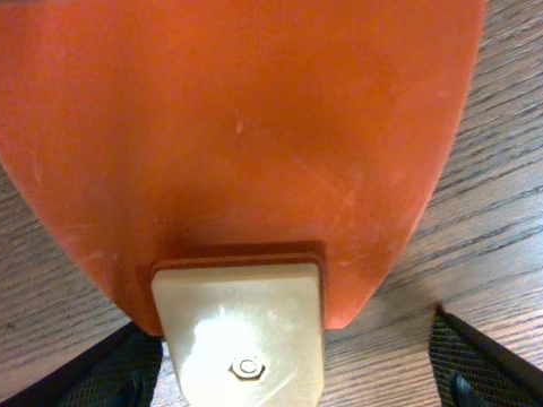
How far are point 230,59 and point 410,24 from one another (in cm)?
3.4

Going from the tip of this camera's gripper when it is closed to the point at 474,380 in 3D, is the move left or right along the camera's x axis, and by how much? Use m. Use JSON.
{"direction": "right", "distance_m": 0.035}

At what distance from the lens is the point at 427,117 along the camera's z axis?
0.071 metres

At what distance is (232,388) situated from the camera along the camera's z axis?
0.083 meters

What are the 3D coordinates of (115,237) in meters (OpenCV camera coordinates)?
(-0.034, 0.008, 0.084)

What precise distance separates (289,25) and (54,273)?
85mm

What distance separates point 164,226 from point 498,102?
75mm

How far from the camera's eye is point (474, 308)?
90mm

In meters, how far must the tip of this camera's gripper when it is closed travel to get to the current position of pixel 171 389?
0.045

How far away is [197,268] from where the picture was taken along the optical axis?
77 mm

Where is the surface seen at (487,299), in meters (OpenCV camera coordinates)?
(0.055, 0.024, 0.089)

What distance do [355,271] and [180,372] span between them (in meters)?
0.045

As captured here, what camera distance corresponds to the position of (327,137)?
7.2 centimetres

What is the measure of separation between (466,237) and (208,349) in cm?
6.4

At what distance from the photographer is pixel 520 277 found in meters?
0.086

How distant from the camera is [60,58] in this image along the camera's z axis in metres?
0.072

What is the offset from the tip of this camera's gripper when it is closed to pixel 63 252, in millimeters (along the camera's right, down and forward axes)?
(-59, -21, 2)

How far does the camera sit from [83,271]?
0.324ft

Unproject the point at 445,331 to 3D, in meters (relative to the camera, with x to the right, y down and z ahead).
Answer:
(0.042, 0.031, 0.084)

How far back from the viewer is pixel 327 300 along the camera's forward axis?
0.275 ft

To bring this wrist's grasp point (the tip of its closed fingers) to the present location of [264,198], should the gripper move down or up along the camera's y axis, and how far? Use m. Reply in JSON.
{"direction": "up", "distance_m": 0.035}
